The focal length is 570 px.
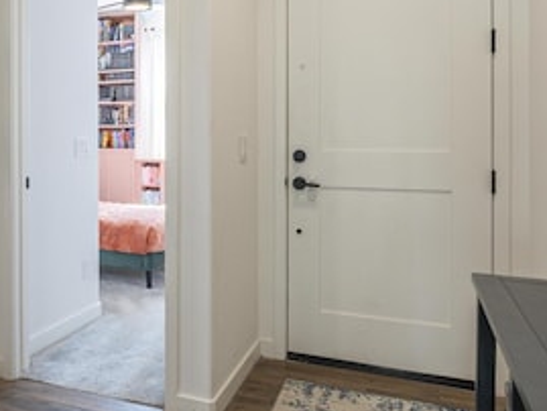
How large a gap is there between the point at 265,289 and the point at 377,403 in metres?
0.75

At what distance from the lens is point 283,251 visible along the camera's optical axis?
309 centimetres

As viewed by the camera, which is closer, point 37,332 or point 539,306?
point 539,306

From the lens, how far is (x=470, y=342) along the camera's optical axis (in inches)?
117

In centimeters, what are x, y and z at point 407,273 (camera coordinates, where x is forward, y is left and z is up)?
(301, -60, -31)

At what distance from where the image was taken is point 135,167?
21.6 feet

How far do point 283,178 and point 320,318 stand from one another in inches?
28.9

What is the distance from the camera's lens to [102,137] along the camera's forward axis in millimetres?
6627

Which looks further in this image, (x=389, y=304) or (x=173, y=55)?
(x=389, y=304)

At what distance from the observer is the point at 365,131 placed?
2975 mm

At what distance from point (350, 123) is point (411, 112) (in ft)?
0.90

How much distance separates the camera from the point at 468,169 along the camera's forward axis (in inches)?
113

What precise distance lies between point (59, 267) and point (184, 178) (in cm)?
125

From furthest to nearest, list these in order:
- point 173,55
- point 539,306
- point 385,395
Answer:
point 385,395
point 173,55
point 539,306

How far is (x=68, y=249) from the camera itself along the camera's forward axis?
3.20 m

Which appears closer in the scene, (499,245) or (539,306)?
(539,306)

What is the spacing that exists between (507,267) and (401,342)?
585mm

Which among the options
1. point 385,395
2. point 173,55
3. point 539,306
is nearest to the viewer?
point 539,306

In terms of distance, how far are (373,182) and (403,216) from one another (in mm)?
212

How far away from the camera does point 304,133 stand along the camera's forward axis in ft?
9.91

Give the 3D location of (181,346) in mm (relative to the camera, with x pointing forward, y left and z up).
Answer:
(2390, 392, -581)

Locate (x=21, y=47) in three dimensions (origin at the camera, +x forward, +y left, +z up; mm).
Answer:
(2439, 1170, 738)

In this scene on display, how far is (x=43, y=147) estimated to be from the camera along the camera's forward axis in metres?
2.92
